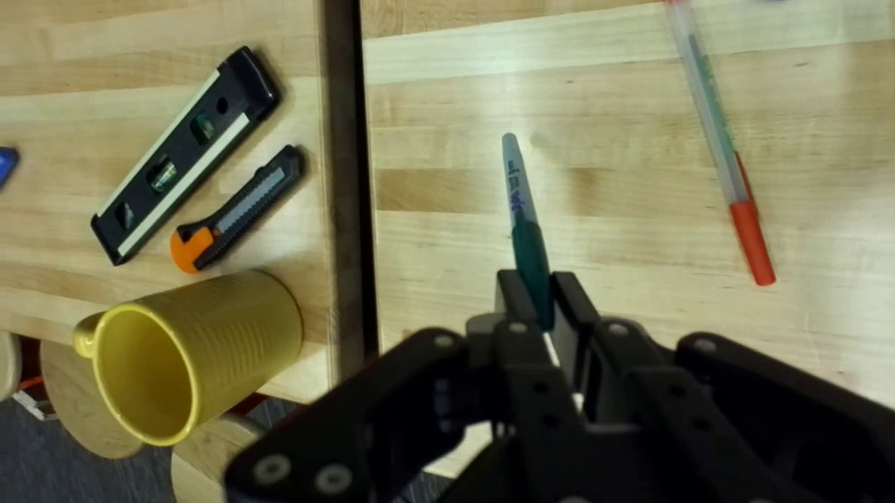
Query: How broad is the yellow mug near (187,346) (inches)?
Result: 3.2 inches
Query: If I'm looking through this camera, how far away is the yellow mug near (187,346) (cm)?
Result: 28.2 centimeters
